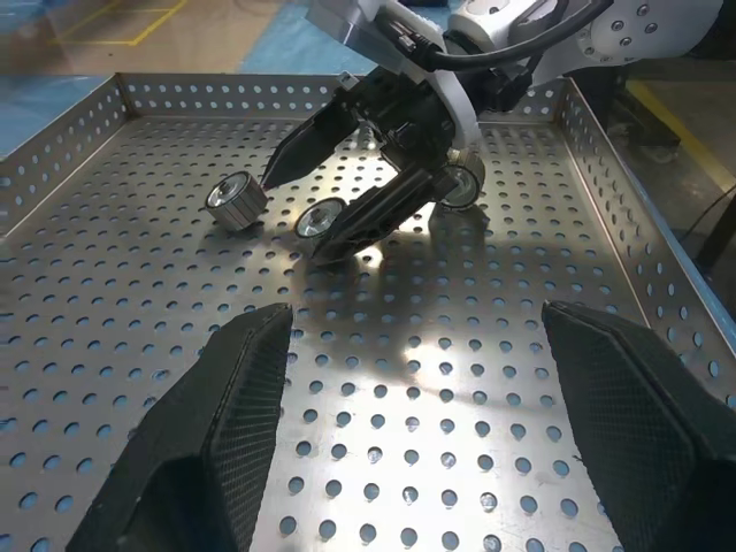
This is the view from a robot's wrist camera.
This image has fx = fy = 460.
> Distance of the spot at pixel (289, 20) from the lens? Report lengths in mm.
Approximately 651 mm.
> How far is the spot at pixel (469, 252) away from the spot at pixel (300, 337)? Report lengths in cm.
It comes to 11.5 cm.
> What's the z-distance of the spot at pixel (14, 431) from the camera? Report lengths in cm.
The spot at pixel (14, 431) sits about 19.9 cm away.
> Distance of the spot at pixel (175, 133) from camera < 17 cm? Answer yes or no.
no
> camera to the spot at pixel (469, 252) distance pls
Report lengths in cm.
Depth: 27.5 cm.
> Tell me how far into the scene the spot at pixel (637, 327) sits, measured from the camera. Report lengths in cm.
Maybe 7.9 cm.
